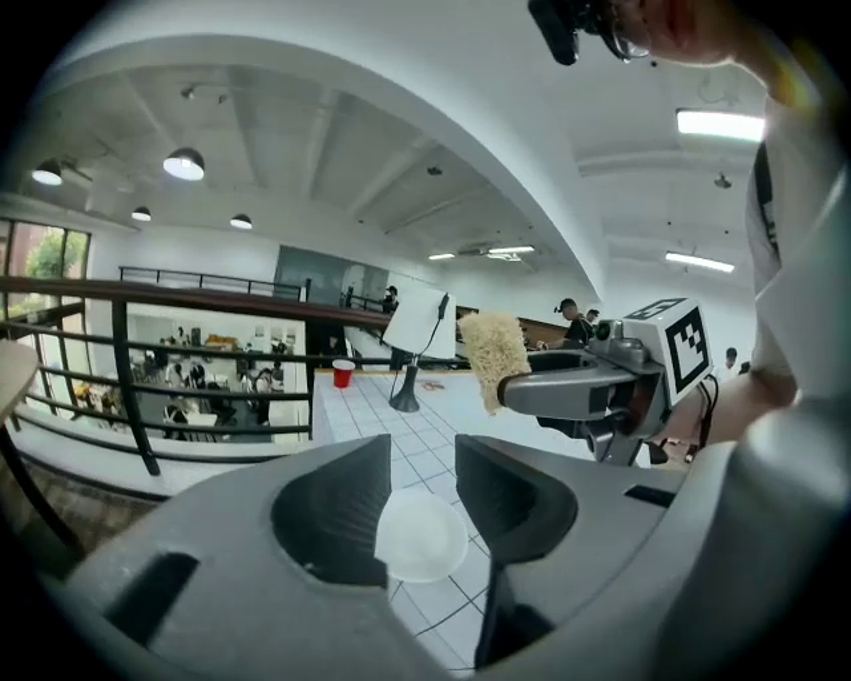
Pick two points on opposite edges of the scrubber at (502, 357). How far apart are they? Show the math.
Physical size ≈ 4.4 cm
Opposite edges: (471, 366), (526, 352)
Apparent size = √((526 − 471)² + (366 − 352)²) = 57 px
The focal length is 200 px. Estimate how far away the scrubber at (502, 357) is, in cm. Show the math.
Distance from the camera = focal length × physical size / apparent size = 200 × 4.4 / 57 = 15.4 cm
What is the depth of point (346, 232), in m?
5.740
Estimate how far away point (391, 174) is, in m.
3.387
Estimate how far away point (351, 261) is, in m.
6.145
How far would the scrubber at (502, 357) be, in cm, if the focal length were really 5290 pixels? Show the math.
Distance from the camera = focal length × physical size / apparent size = 5290 × 4.4 / 57 = 408.4 cm
